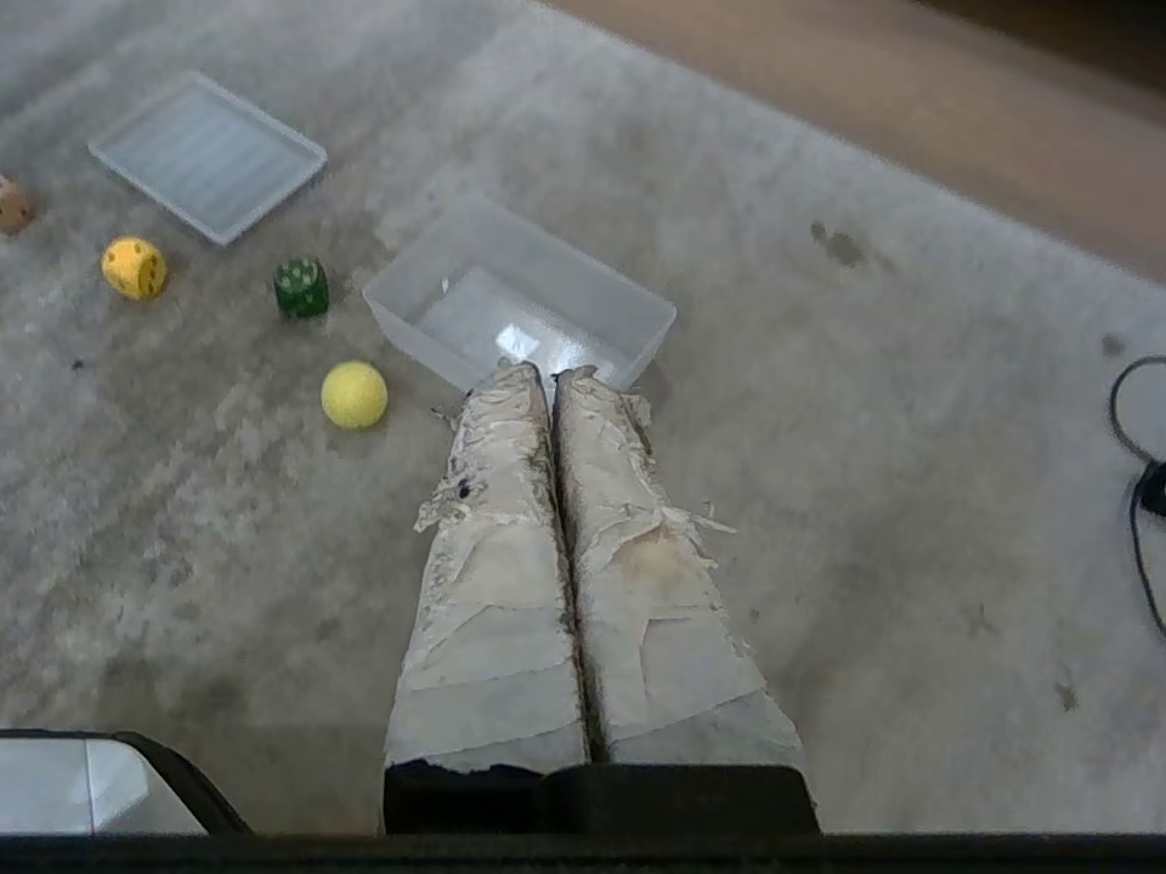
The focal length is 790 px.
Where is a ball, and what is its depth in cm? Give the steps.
Position in the image: (356, 396)
Endpoints: (355, 361), (355, 429)
Size in the image = 429 - 361 = 68 px
Actual size ≈ 6.6 cm
Depth = focal length × actual size / size in the image = 790 × 6.6 / 68 = 76.7 cm
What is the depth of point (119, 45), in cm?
111.2
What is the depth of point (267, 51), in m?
1.09
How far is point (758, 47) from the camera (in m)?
1.06
